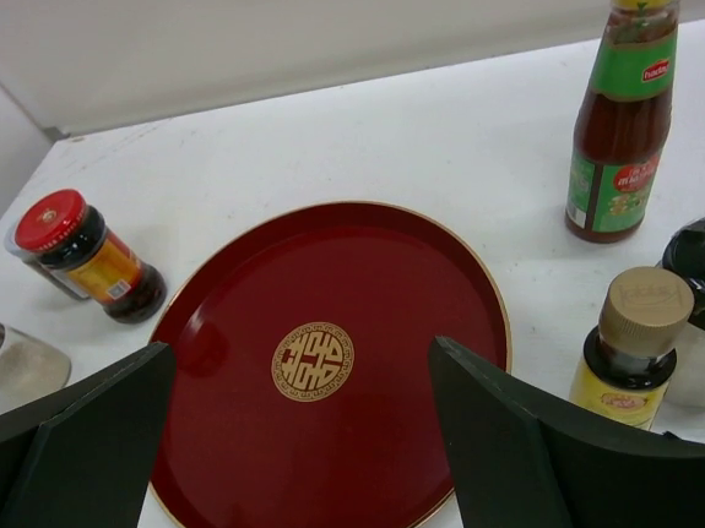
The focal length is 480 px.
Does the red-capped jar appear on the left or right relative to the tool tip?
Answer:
left
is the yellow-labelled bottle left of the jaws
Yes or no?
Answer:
no
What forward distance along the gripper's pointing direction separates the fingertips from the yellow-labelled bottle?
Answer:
22 mm
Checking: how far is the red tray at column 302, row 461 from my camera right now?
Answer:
345 mm
